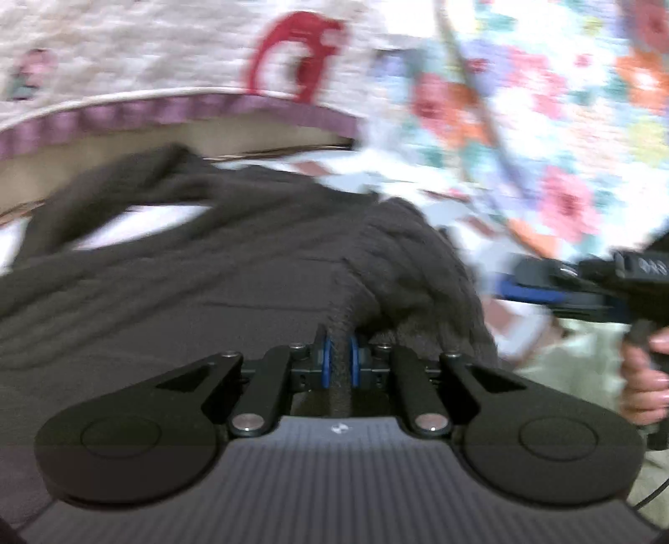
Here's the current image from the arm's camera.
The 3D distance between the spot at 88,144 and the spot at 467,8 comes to 78.1 cm.
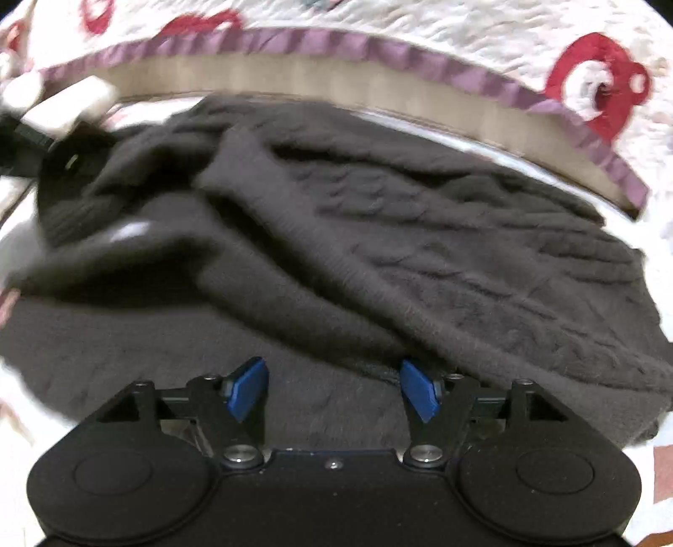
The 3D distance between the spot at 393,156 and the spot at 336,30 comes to 27.4 cm.
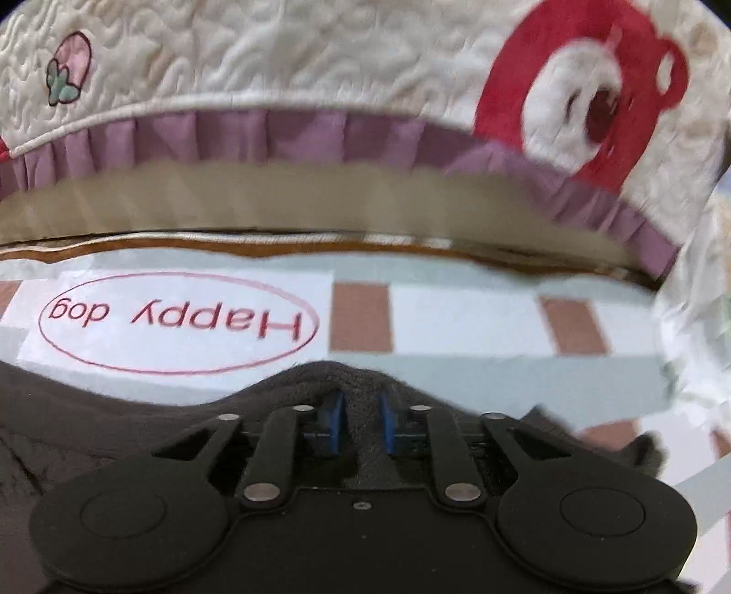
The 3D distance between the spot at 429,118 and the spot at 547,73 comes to 9.3 cm.
